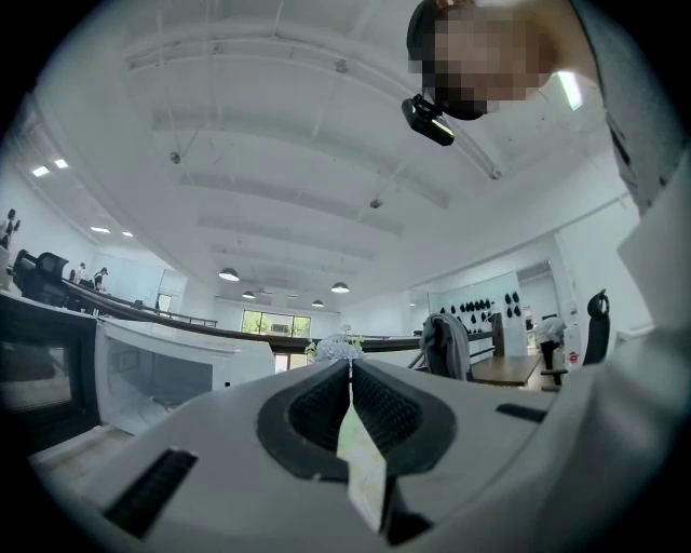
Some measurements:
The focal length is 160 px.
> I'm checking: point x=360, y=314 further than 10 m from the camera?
no
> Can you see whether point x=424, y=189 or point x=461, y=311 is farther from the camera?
point x=461, y=311
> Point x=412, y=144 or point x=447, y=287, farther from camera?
point x=447, y=287
